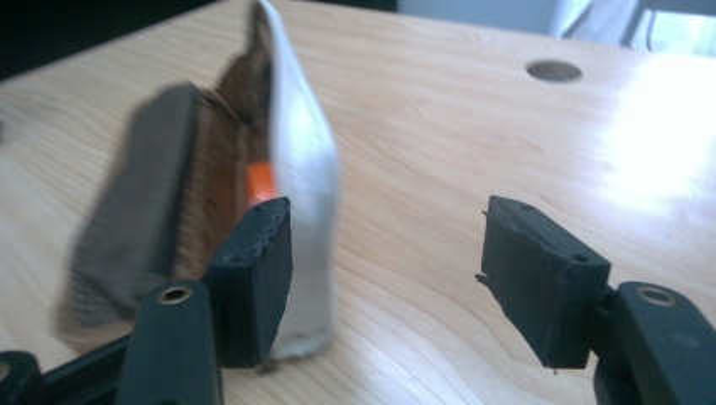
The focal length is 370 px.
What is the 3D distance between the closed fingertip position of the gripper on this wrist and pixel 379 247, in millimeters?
104

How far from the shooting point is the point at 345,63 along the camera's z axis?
0.404 meters

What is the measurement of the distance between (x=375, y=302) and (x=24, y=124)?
40.9cm

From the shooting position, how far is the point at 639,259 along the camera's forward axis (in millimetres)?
195

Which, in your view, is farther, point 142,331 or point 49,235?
point 49,235

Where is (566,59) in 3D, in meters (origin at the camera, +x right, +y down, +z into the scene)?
(0.210, -0.143, 0.366)

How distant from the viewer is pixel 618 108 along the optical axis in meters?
0.297

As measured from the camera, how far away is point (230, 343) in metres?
0.071

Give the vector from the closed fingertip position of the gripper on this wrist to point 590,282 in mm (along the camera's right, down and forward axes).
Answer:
(34, 8, -45)

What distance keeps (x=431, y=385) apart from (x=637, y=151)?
226 millimetres

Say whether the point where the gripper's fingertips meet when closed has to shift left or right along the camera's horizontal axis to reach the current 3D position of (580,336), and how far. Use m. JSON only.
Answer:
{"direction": "right", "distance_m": 0.034}

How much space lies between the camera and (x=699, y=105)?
0.289 meters

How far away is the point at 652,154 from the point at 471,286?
0.578 feet

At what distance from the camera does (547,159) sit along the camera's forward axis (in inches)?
10.19

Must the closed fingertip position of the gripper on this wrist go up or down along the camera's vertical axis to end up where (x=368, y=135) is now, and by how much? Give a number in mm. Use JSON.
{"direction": "up", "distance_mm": 60}

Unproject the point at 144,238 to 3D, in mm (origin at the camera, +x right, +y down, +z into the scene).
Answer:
(-90, 16, 155)

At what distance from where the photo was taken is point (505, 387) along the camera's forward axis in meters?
0.155

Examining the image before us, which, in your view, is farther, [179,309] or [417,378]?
[417,378]

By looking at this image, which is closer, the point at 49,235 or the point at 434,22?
the point at 49,235

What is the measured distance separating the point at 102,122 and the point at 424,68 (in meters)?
0.324

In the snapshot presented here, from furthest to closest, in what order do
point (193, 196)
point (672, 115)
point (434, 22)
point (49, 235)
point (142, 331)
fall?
point (434, 22)
point (672, 115)
point (49, 235)
point (193, 196)
point (142, 331)

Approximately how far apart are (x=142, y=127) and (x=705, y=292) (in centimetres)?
33.1

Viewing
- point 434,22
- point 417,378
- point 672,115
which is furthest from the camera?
point 434,22

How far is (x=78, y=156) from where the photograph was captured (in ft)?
1.034

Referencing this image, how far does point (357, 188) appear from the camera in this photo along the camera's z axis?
0.832ft

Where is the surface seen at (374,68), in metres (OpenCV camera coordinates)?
(0.018, -0.142, 0.388)
